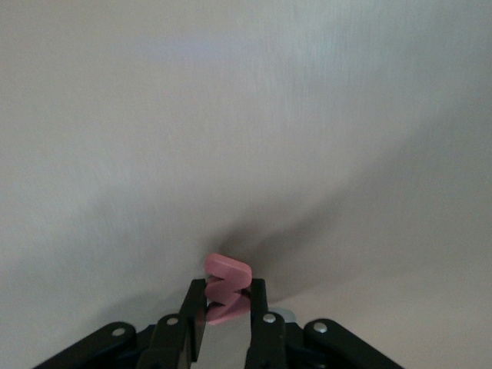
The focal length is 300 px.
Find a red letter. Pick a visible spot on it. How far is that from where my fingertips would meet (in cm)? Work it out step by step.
Where the fingertips would meet: at (228, 294), depth ≈ 16.4 cm
Red letter: at (225, 287), depth ≈ 14.4 cm
Ahead = object depth - fingertip depth = 14.4 - 16.4 = -2.0 cm
Right of the fingertips ≈ 0.0 cm
Down from the fingertips ≈ -1.1 cm
Straight-line distance = sqrt(ahead^2 + right^2 + down^2) = sqrt((-2.0)^2 + 0.0^2 + (-1.1)^2) = 2.3 cm
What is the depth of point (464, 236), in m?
0.16
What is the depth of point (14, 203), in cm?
16.6
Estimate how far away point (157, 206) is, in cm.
16.2
